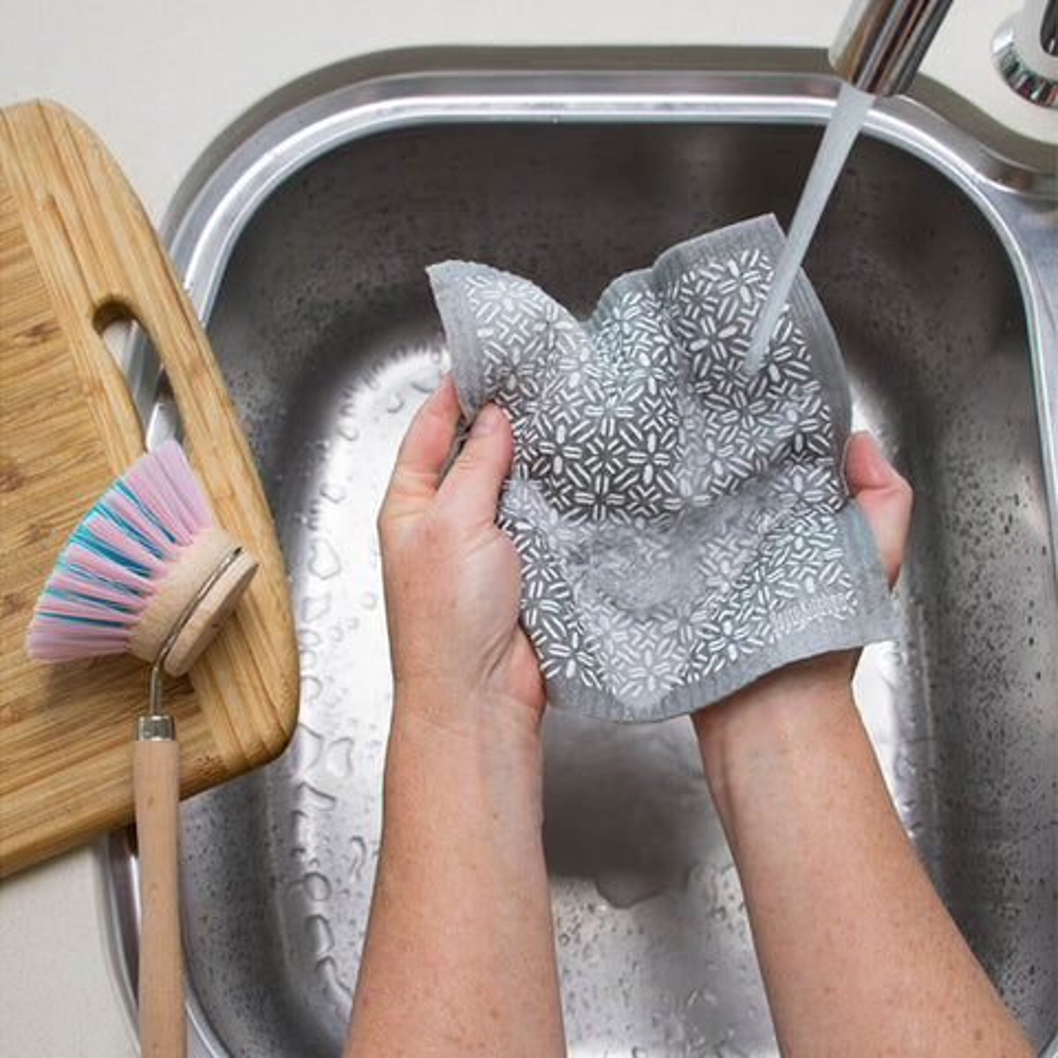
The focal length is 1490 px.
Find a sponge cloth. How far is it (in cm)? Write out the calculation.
Location: (668, 477)
Opposite edges: (602, 296), (748, 679)
Span in the image = √((748 - 602)² + (679 - 296)²) = 410 px
Actual span ≈ 16.5 cm
Distance = focal length × actual span / span in the image = 1490 × 16.5 / 410 = 60.0 cm
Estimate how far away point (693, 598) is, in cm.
61.2
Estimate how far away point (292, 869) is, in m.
0.697
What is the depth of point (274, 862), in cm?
69.4
